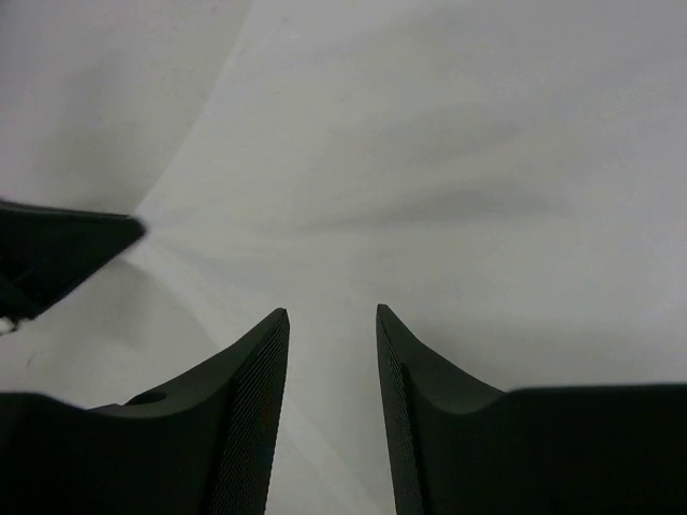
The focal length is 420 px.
Q1. Guess how far the point at (394, 34) is from the lens. Measure in millimetres. Just the number.
A1. 214

Q2. Going by depth from the camera, is the point at (356, 490) the nearer one relative to the point at (195, 495)?
A2. No

Q3. how far away is the point at (345, 84) from the camera in this shot
Measure in millimetres. Just the number.
A3. 229

Q4. How do the point at (585, 140) and the point at (392, 416) compare, which is closer to the camera?
A4. point at (392, 416)

Q5. What is the true 3D distance from the point at (394, 34) to the point at (392, 416) (millimetres)? Just the number.
A5. 192

Q6. From the camera, how far is the point at (290, 52) (millimetres)? Just the number.
A6. 249

